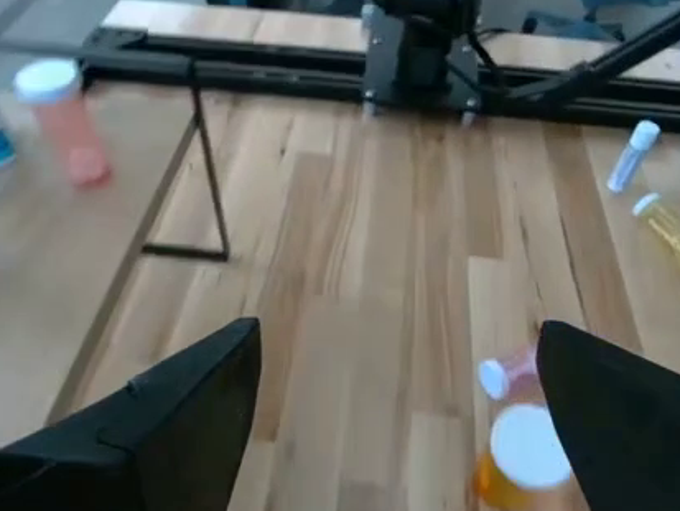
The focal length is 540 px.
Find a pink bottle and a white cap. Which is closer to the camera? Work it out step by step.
Pink bottle: at (50, 78), depth ≈ 25.1 cm
White cap: at (529, 454), depth ≈ 28.9 cm
Comparison: 25.1 < 28.9
Closer to the camera: pink bottle
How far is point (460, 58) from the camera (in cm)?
58.5
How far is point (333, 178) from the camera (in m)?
0.515
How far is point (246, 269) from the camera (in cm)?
44.2
